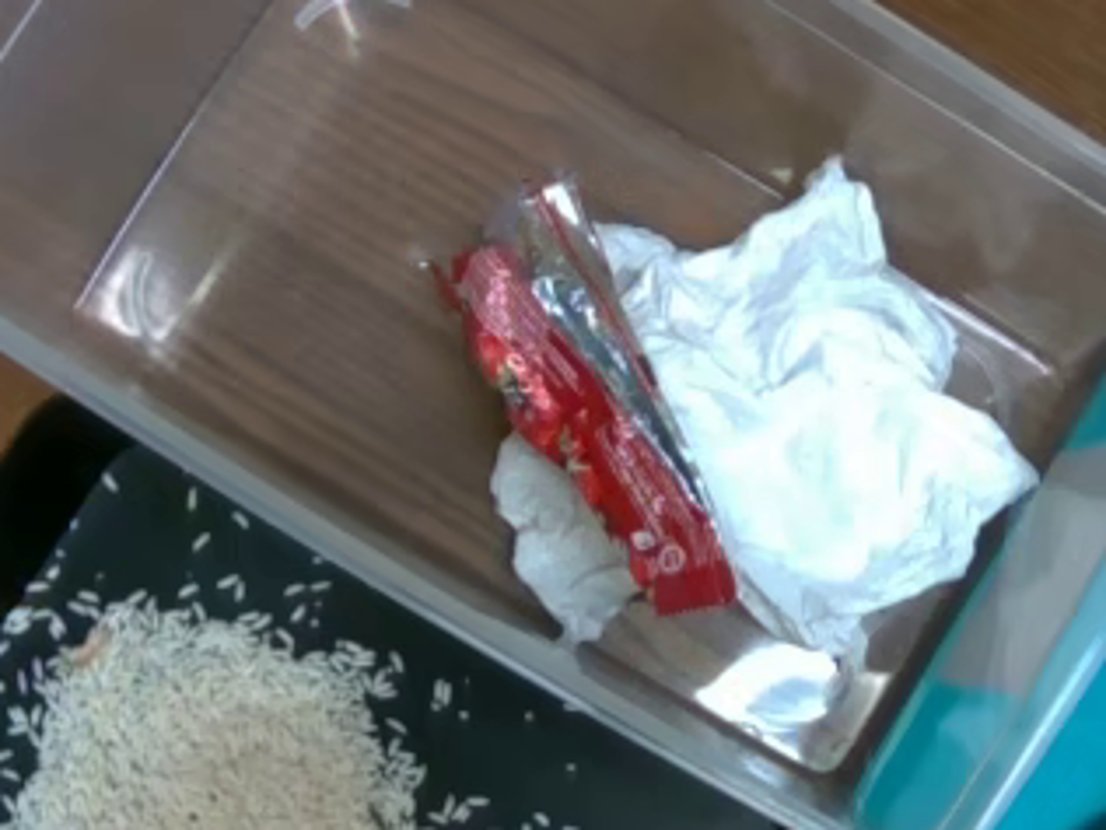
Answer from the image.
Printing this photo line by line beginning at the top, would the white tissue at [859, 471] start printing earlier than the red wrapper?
No.

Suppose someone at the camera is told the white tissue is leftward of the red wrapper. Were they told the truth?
No.

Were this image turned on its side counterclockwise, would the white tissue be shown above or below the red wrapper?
Above.

